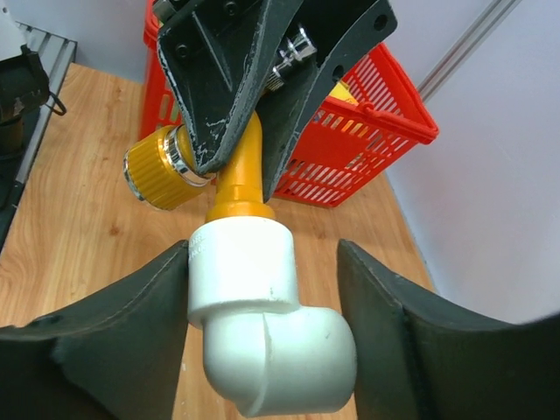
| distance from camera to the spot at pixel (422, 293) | 9.5 centimetres |
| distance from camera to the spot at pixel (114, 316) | 7.8 centimetres |
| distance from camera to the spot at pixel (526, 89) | 68.3 centimetres |
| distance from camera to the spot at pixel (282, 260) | 11.6 centimetres |
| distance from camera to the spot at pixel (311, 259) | 63.1 centimetres |
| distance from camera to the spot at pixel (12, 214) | 43.7 centimetres |
